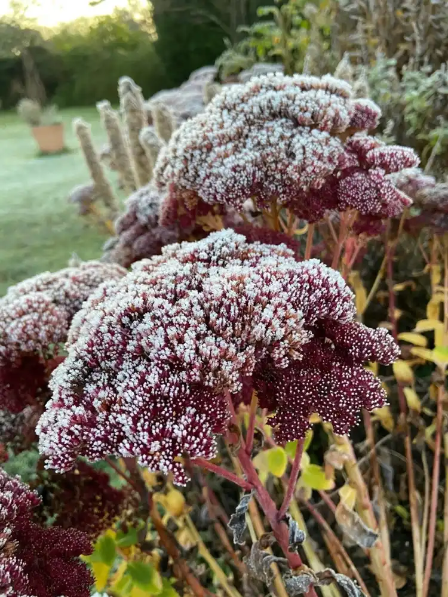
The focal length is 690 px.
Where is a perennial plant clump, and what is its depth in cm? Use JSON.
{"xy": [207, 355], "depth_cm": 27.1}
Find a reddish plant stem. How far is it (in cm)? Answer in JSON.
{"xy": [405, 429], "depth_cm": 47.4}
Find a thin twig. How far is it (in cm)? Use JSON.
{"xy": [292, 479], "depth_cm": 32.5}
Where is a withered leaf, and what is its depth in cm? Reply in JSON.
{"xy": [240, 519], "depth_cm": 31.4}
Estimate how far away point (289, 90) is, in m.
0.373
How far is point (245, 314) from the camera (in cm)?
28.2
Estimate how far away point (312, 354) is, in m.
0.296
